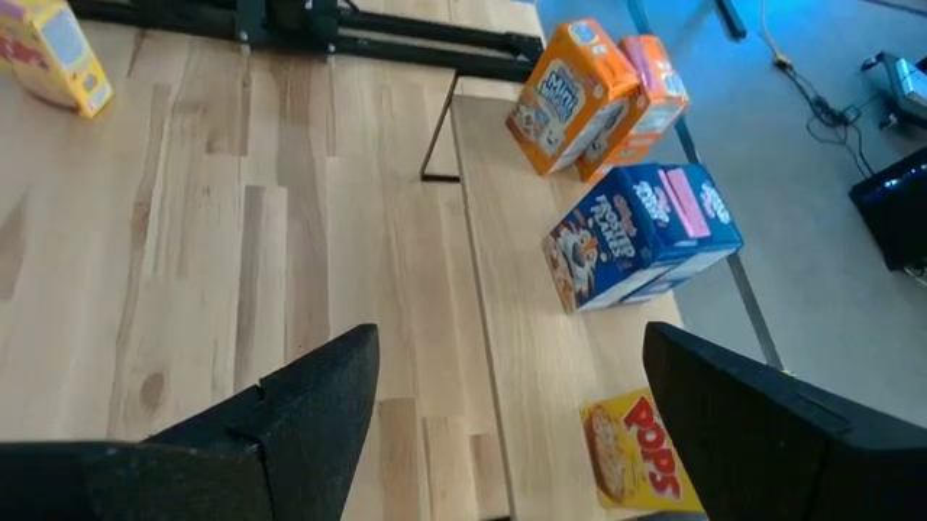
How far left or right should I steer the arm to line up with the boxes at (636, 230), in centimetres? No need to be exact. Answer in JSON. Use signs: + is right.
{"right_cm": 10}
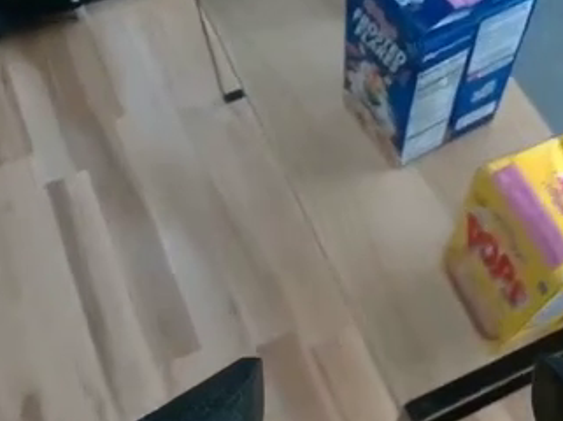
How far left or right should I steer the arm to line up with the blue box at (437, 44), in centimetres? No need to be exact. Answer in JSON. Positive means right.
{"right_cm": 4}
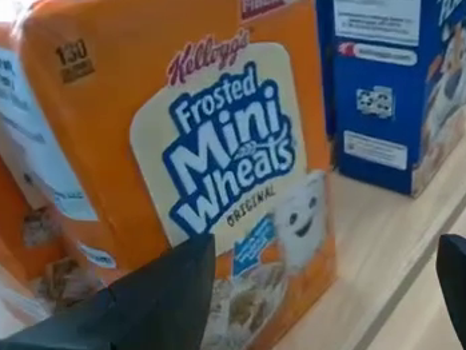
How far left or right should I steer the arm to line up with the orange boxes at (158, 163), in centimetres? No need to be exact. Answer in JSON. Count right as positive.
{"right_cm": -4}
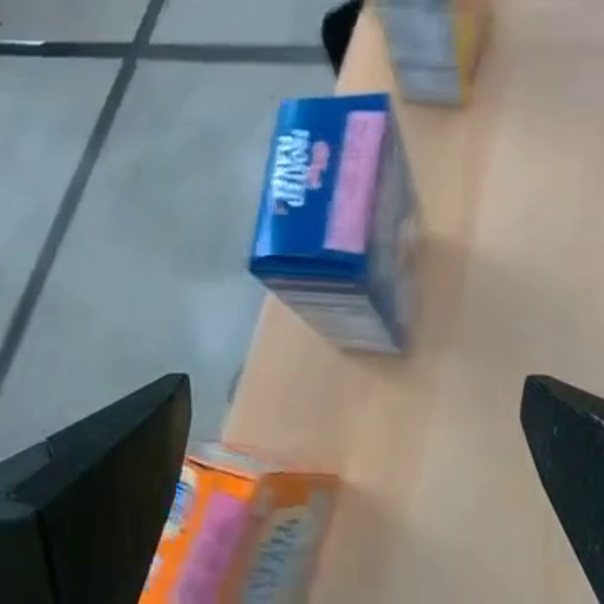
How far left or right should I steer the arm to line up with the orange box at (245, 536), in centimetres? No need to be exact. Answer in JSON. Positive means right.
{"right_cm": -3}
